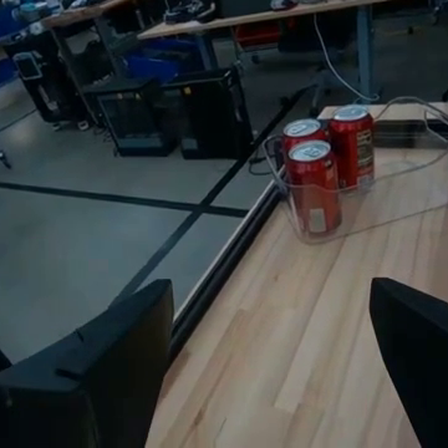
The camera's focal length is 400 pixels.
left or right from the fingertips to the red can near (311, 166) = right
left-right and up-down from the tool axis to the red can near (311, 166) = 4 in right, then 2 in down
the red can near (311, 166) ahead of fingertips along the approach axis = 16 in
